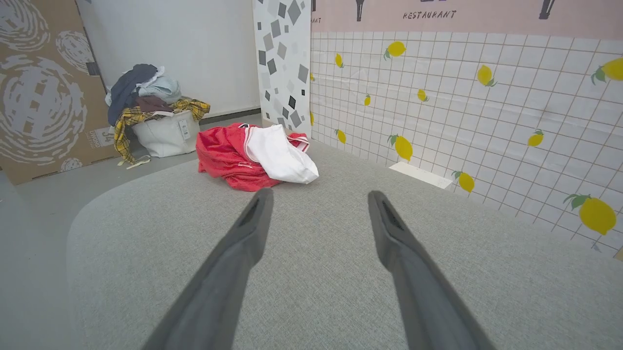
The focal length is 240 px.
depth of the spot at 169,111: 128.3 centimetres
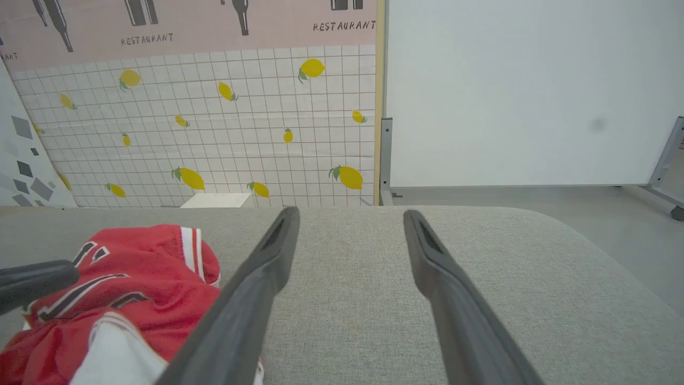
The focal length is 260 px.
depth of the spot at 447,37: 86.8 centimetres
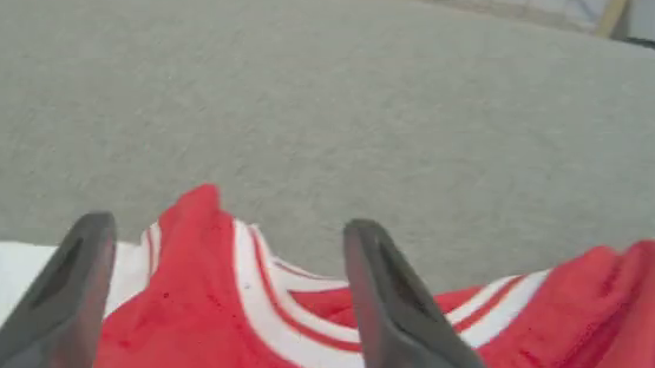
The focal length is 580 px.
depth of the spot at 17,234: 27.4 centimetres
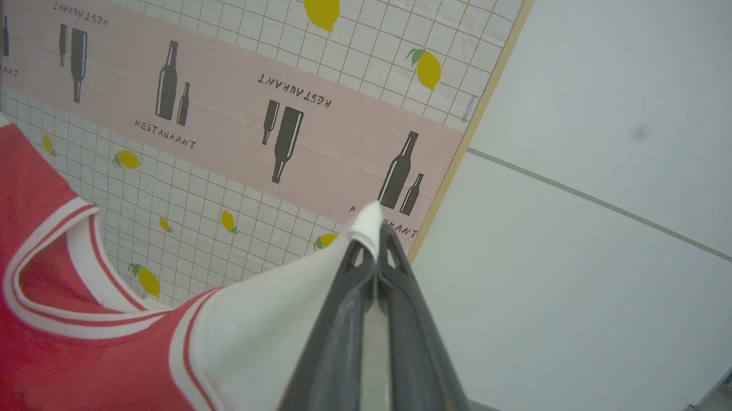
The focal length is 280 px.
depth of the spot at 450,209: 82.4 centimetres
